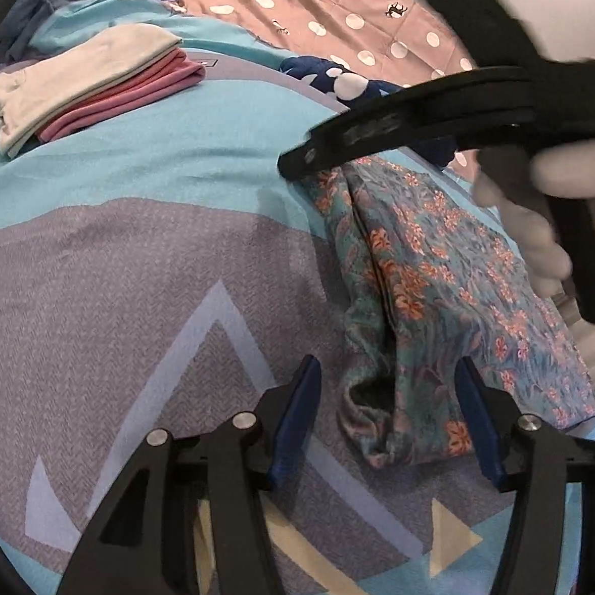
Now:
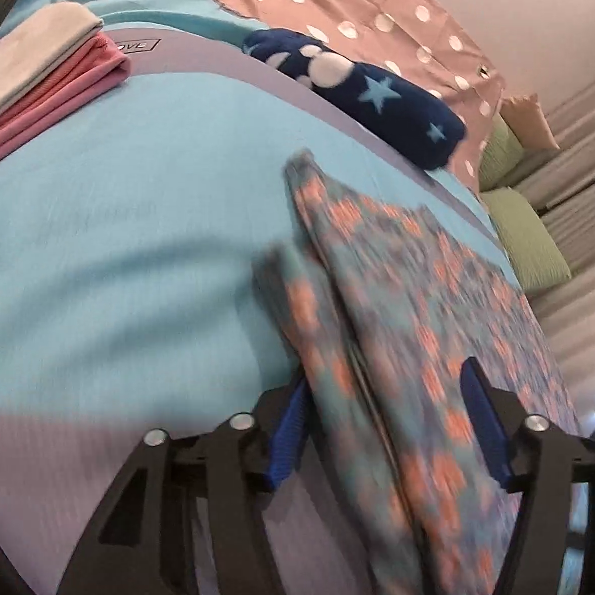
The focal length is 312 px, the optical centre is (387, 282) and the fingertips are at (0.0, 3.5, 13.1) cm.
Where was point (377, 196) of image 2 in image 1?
[386, 161]
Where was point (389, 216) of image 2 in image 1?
[392, 169]
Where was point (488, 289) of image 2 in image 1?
[487, 244]
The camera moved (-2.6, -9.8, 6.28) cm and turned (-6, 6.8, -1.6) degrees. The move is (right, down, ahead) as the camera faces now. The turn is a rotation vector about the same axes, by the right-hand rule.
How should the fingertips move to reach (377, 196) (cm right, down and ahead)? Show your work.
Same point in image 1: (386, 161)
Lens distortion: too large to triangulate
Estimated depth ≈ 24.6 cm
Right of the camera ≈ -0.8 cm
Down from the camera ≈ -7.0 cm
Offset = (right, down, depth) - fingertips = (-0.8, -7.0, 24.6) - (0.0, 3.5, 13.1) = (-0.8, -10.5, 11.5) cm
Is that point where the fingertips would close? no
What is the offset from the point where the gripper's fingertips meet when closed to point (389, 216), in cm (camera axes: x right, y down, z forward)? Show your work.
Same point in image 1: (392, 169)
Lens distortion: small
Without the rotation = (392, 169) rotated by (6, -6.8, 1.6) degrees = (358, 129)
Shift in y = 129 - 216 = -87 px
Pixels from centre = 129 - 282 = -153 px
Depth = (focal length * move down - pixels from centre * move ahead) / shift = (312 * (-9.8) - (-153) * 6.28) / (-87) = (-3057.6 - (-960.84)) / (-87) = -2096.76 / (-87) = 24.1 cm
Right of the camera ≈ 0.2 cm
Down from the camera ≈ -5.3 cm
Offset = (right, down, depth) - fingertips = (0.2, -5.3, 24.1) - (0.0, 3.5, 13.1) = (0.2, -8.8, 11.0) cm
Is that point where the fingertips would close? no
